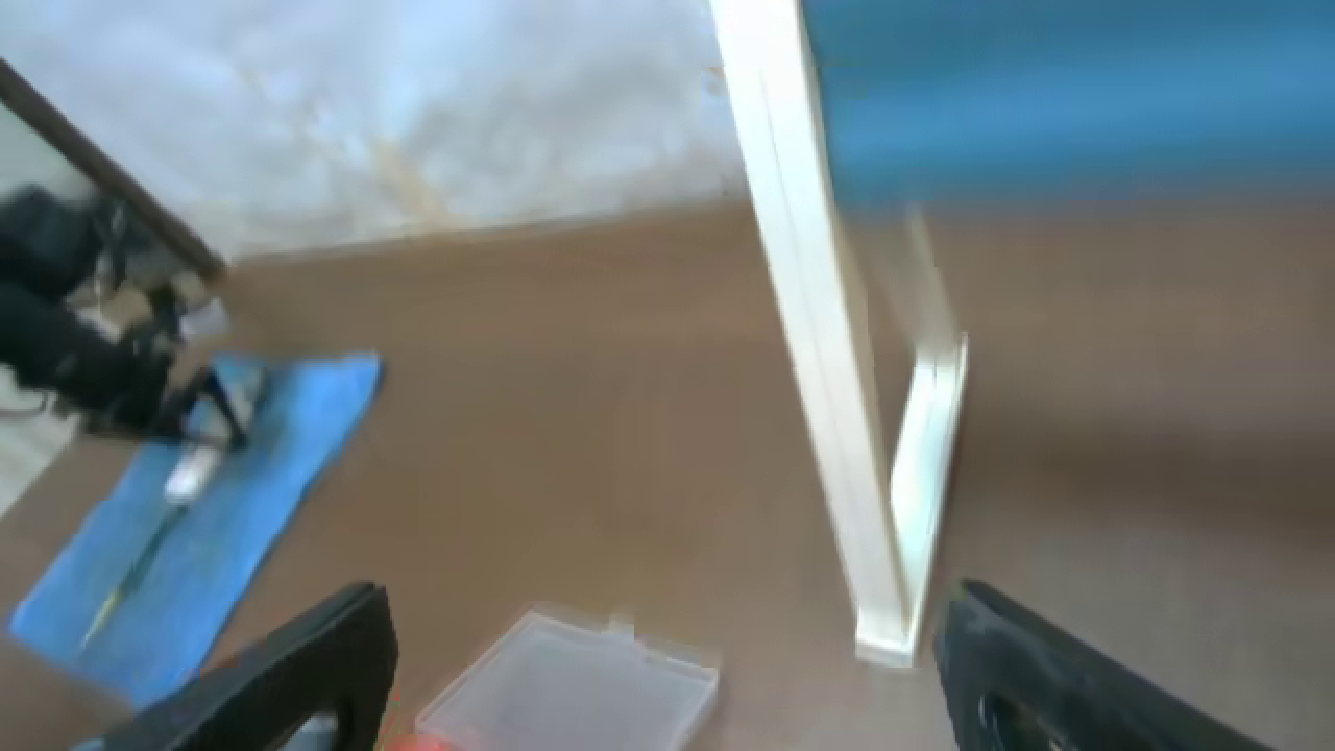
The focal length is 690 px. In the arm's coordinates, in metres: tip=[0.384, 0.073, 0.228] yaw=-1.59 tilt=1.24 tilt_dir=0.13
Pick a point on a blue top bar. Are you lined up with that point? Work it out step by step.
Blue top bar: at (1062, 97)
Where the gripper would land, going straight down: below the image
Offset right in the image ≈ 0.085 m
Offset up in the image ≈ 0.097 m
Image right, in the arm's axes = (cos(yaw), sin(yaw)) = (cos(-1.59), sin(-1.59)) = (-0.019, -1.000)
Image up, in the arm's axes = (-sin(yaw), cos(yaw)) = (1.000, -0.019)
Move = offset right × image right + offset up × image up = 0.085 × (-0.019, -1.000) + 0.097 × (1.000, -0.019) = (0.095, -0.087) m
Target = tip + move = (0.384, 0.073) + (0.095, -0.087) = (0.479, -0.014) m
Distance to move = √(0.095² + (-0.087)²) = 0.129 m
Lined up (within 0.02 m)? 0.129 ≥ 0.02, so no
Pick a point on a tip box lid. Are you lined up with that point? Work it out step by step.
Tip box lid: at (564, 668)
Where the gripper would land, going straight down: below the image
Offset right in the image ≈ -0.164 m
Offset up in the image ≈ 0.080 m
Image right, in the arm's axes = (cos(yaw), sin(yaw)) = (cos(-1.59), sin(-1.59)) = (-0.019, -1.000)
Image up, in the arm's axes = (-sin(yaw), cos(yaw)) = (1.000, -0.019)
Move = offset right × image right + offset up × image up = -0.164 × (-0.019, -1.000) + 0.080 × (1.000, -0.019) = (0.083, 0.162) m
Target = tip + move = (0.384, 0.073) + (0.083, 0.162) = (0.467, 0.235) m
Distance to move = √(0.083² + 0.162²) = 0.182 m
Lined up (within 0.02 m)? 0.182 ≥ 0.02, so no
